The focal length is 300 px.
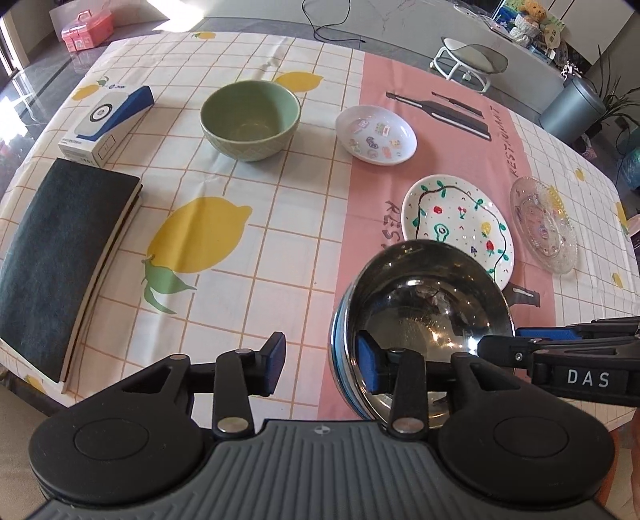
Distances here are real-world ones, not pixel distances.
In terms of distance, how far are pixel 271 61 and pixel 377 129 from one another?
7.73 inches

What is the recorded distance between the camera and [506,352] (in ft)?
0.50

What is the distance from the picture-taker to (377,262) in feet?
0.58

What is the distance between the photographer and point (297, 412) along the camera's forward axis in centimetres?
22.0

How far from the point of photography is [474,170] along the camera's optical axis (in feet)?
1.14

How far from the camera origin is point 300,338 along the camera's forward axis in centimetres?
24.2

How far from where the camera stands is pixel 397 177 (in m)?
0.32

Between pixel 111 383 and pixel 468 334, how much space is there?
290 mm

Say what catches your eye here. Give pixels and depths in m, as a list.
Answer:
- steel bowl [424,304]: 0.195 m

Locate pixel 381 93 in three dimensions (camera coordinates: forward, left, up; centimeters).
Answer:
(36.5, -8.6, 24.5)

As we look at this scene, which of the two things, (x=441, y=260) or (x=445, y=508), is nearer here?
(x=445, y=508)

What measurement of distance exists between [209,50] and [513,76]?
5.122ft

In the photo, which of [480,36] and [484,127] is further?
[480,36]

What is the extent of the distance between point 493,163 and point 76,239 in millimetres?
517

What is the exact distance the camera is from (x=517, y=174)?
368 millimetres

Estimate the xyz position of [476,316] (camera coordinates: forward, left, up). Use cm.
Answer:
(19.0, -11.0, -3.5)

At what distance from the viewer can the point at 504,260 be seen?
0.960 feet

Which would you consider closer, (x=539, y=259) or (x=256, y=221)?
(x=256, y=221)
